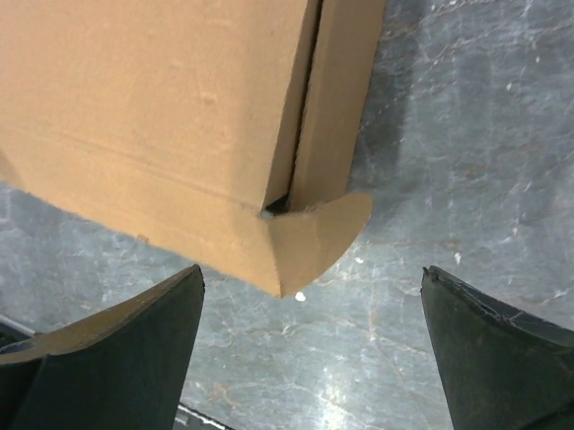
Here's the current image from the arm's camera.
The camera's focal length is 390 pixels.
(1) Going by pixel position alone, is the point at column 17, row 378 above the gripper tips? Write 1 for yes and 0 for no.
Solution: 0
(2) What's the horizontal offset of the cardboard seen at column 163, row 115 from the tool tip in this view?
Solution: left 3 inches
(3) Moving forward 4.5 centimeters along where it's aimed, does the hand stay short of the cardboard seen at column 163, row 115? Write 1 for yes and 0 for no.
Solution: 1
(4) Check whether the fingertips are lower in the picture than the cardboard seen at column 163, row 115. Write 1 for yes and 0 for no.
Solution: 1
